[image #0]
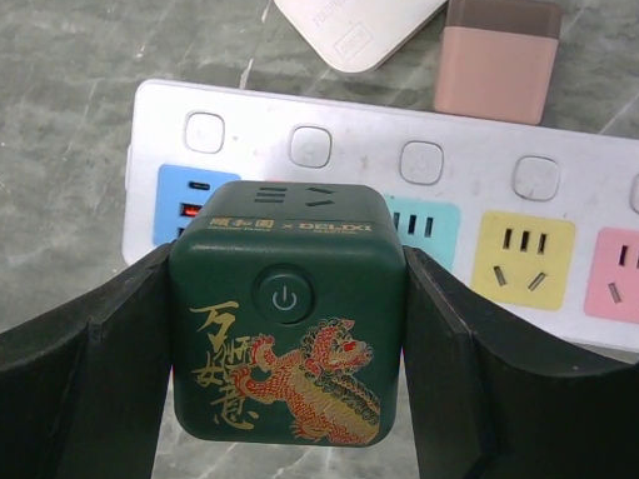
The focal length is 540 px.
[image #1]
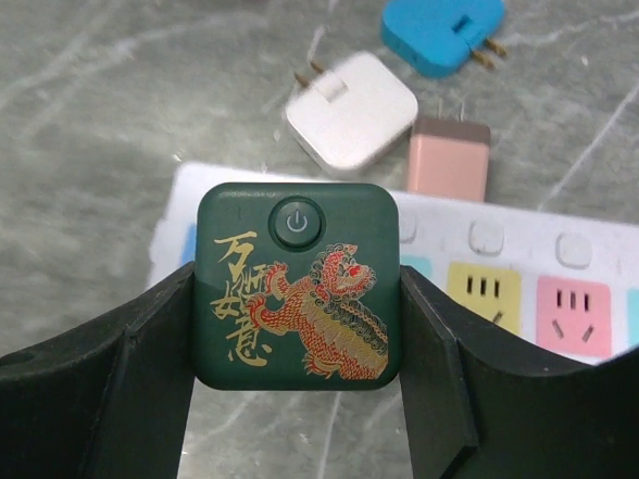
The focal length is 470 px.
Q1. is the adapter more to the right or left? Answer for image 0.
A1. Right

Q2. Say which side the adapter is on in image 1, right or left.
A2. Right

